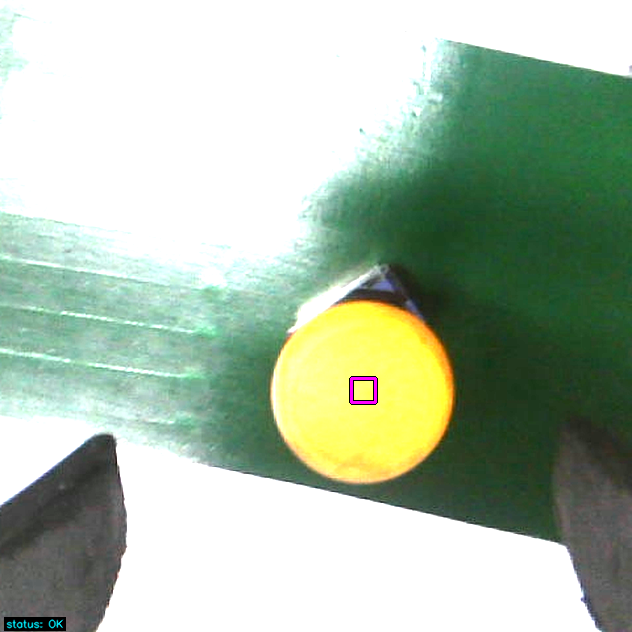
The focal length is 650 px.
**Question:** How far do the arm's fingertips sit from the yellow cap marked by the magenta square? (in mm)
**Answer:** 20 mm

